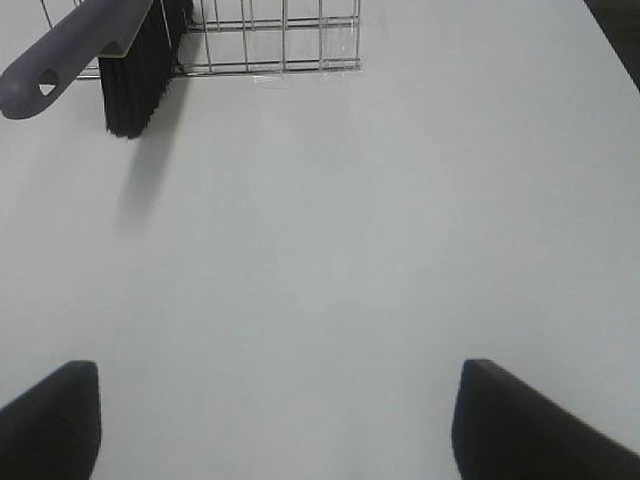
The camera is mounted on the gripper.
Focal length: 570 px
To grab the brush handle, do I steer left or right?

Left.

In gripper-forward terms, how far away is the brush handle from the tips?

350 mm.

